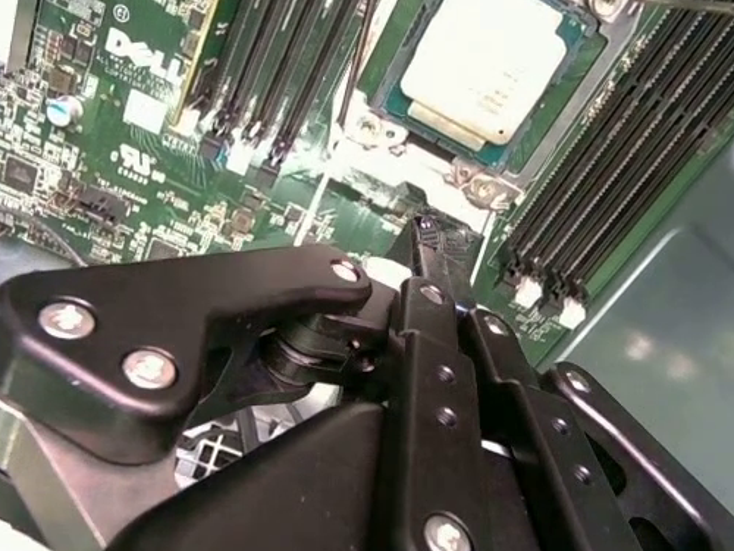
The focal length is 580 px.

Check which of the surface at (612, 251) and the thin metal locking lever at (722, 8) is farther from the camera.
The surface at (612, 251).
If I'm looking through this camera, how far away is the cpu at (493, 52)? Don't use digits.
Eighteen centimetres.
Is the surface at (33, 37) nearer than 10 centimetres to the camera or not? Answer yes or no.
No.
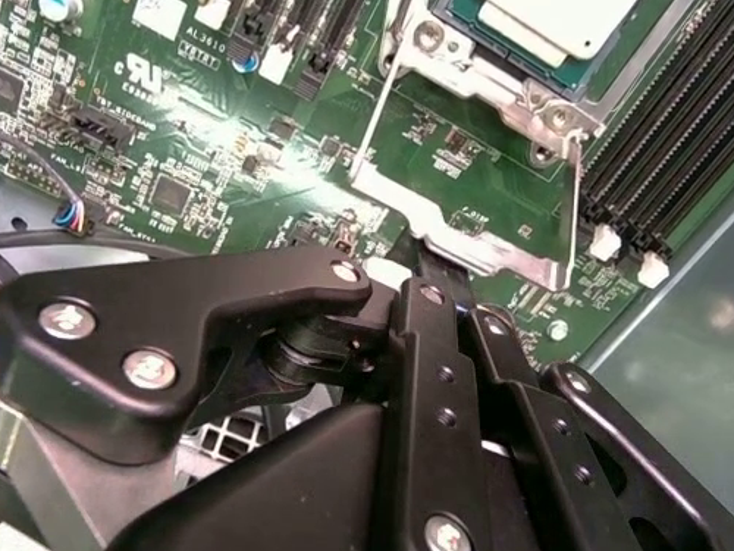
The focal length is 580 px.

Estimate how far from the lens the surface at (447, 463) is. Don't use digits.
Eight centimetres.
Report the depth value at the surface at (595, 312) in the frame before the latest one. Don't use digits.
Twenty-three centimetres.
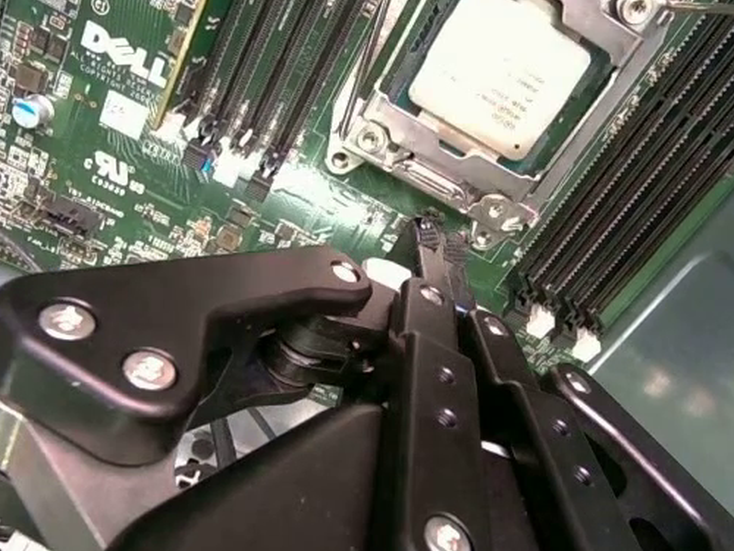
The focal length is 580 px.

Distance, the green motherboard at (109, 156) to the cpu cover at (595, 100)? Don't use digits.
Fifteen centimetres.
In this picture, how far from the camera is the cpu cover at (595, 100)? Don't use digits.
Seventeen centimetres.
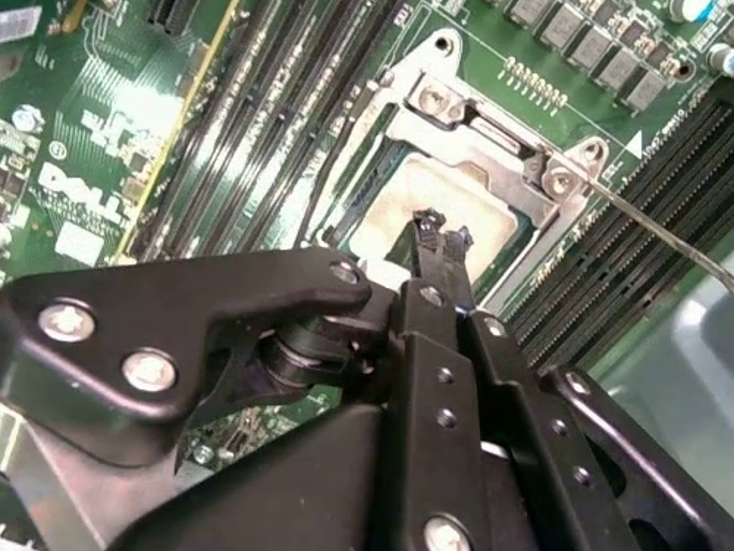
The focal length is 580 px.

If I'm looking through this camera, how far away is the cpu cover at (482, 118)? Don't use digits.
Seventeen centimetres.
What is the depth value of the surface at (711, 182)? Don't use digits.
Eighteen centimetres.
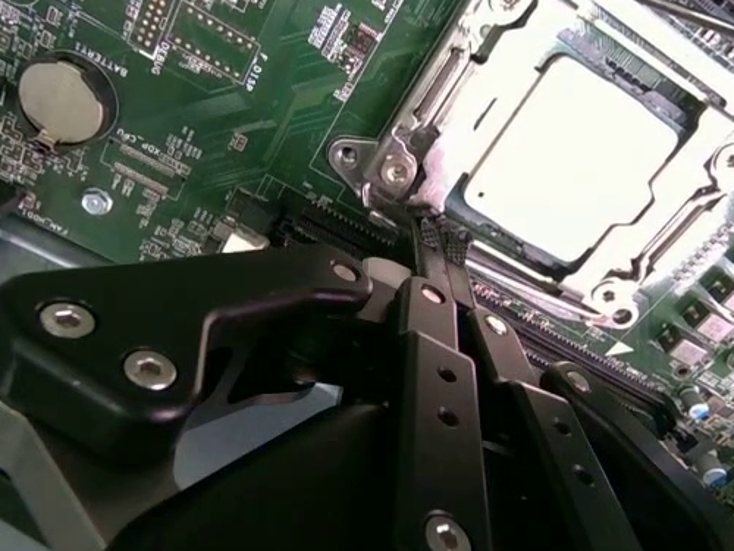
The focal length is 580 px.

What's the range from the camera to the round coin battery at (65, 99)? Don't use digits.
Fourteen centimetres.
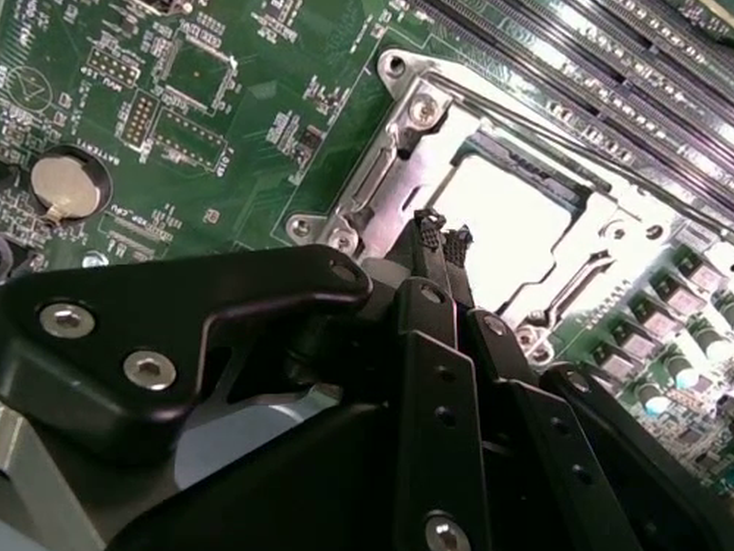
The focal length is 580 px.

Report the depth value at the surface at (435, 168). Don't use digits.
Sixteen centimetres.
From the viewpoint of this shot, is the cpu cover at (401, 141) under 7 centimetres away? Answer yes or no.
No.
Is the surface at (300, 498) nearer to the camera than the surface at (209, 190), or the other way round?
The surface at (300, 498).
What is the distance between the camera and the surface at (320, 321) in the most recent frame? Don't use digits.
Eleven centimetres.
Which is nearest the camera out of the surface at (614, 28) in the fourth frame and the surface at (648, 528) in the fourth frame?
The surface at (648, 528) in the fourth frame.
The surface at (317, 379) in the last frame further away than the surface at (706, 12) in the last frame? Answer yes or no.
No.
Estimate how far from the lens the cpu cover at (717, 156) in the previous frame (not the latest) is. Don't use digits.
Fourteen centimetres.
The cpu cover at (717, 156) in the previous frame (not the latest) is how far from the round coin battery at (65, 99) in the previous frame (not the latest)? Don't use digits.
Sixteen centimetres.
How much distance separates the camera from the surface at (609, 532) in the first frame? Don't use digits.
Eight centimetres.
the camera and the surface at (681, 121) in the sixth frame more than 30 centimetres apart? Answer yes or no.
No.
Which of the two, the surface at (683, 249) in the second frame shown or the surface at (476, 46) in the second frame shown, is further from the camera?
The surface at (683, 249) in the second frame shown.
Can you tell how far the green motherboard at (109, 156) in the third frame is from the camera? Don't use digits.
Nineteen centimetres.
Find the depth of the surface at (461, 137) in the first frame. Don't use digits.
Twenty centimetres.
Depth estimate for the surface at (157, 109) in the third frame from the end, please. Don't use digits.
Seventeen centimetres.
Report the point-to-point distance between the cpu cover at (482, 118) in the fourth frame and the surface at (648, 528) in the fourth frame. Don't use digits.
Eleven centimetres.
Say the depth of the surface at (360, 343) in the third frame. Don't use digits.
Twelve centimetres.
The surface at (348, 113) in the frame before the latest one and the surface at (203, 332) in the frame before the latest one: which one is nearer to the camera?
The surface at (203, 332) in the frame before the latest one.
